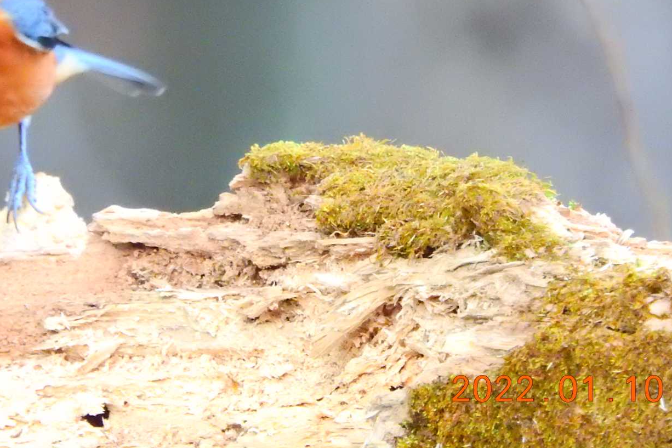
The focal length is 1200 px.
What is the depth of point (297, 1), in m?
0.420
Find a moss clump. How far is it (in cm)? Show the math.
Position in the image: (411, 195)
Endpoints: (240, 162), (554, 236)
Apparent span = sqrt((554 - 240)^2 + (236 - 162)^2) = 323 px
Actual span ≈ 8.2 cm
Depth = focal length * actual span / apparent span = 1200 * 8.2 / 323 = 30.5 cm
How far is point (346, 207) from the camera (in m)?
0.313
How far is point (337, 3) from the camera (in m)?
0.424
